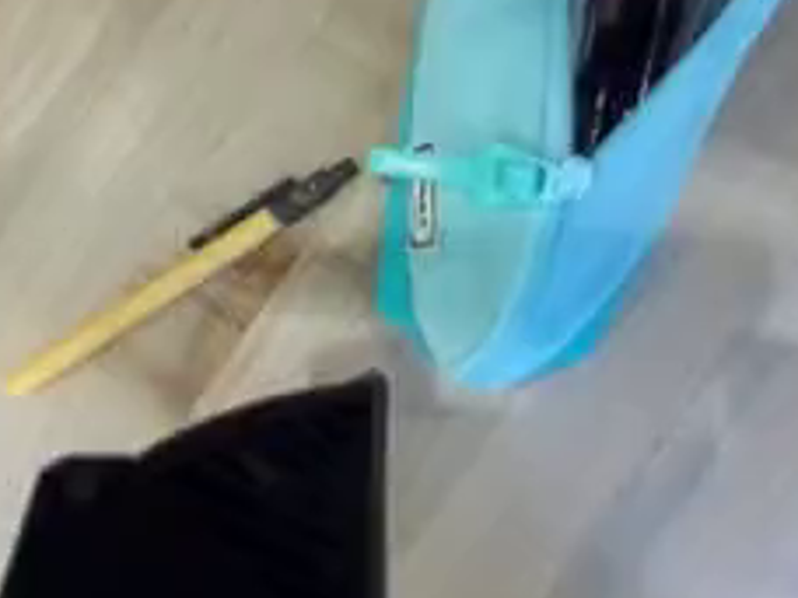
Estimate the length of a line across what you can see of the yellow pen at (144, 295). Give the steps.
True size ≈ 14.2 cm
Opposite edges: (9, 383), (349, 162)
Size in pixels = √((349 − 9)² + (383 − 162)²) = 406 px
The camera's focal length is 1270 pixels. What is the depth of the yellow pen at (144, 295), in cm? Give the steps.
Distance = focal length × true size / size in pixels = 1270 × 14.2 / 406 = 44.4 cm
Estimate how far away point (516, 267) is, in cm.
36.2
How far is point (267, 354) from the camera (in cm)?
44.6
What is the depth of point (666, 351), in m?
0.438
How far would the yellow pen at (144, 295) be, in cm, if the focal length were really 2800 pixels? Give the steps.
Distance = focal length × true size / size in pixels = 2800 × 14.2 / 406 = 97.9 cm
